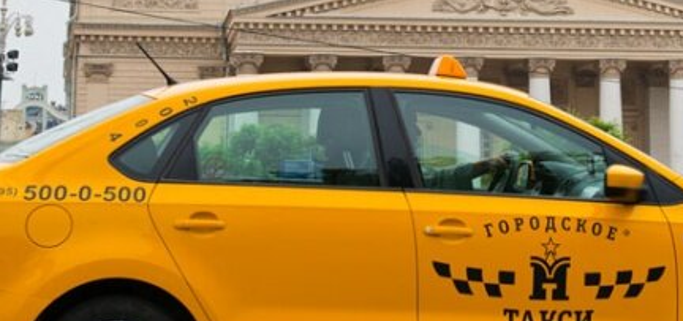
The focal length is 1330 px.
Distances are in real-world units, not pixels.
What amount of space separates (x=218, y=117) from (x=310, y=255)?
74cm

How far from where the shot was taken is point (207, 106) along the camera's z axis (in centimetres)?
578

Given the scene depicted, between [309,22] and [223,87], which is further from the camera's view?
[309,22]

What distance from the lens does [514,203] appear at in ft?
18.7

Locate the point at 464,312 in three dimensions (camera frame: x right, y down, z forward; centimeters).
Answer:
(51, 64, 557)

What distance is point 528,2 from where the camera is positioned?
176 feet

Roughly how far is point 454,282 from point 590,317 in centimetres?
62

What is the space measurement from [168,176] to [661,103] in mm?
54290

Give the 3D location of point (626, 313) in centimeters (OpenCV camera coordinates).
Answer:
(123, 66, 568)

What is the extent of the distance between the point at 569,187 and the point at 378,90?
0.95 m

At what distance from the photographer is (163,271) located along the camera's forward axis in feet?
17.7

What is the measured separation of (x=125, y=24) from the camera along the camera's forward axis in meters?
56.4

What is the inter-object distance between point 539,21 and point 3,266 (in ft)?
161

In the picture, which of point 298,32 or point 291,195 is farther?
point 298,32

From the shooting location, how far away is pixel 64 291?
5378 millimetres

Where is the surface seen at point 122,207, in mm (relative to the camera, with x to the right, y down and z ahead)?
(-886, 192, 5509)

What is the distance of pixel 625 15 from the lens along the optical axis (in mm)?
54020

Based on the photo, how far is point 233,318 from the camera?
5.44m

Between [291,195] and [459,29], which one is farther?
[459,29]

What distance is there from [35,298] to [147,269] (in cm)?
45

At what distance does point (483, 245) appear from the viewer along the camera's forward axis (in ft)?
18.4
